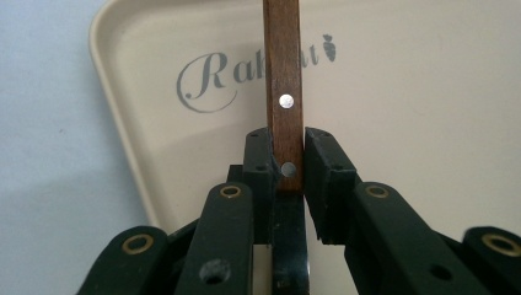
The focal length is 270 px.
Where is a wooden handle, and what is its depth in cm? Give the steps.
Location: (283, 92)
Edge pixels: (267, 97), (302, 96)
Size in the image = √((302 - 267)² + (97 - 96)²) = 35 px
Actual size ≈ 1.3 cm
Depth = focal length × actual size / size in the image = 270 × 1.3 / 35 = 10.0 cm
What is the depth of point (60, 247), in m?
0.10
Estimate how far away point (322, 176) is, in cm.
7.9
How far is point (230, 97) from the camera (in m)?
0.13
